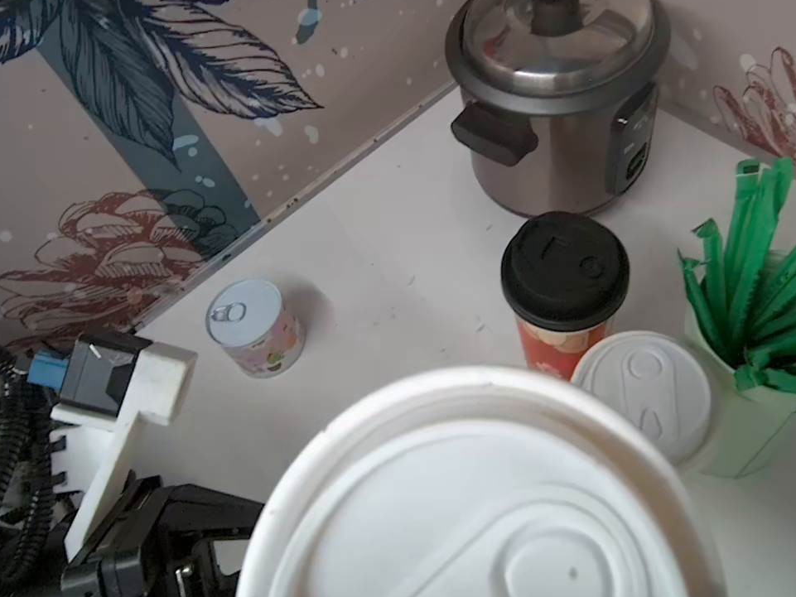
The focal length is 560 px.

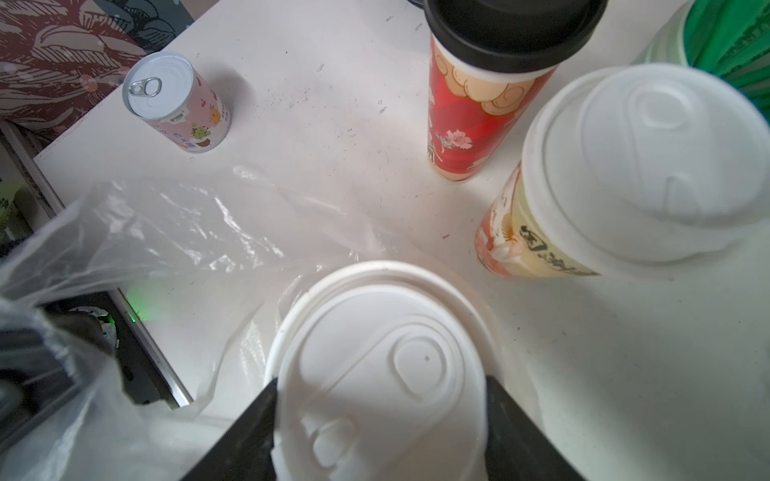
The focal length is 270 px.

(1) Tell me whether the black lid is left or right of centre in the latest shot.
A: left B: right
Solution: B
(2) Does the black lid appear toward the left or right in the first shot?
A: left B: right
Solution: B
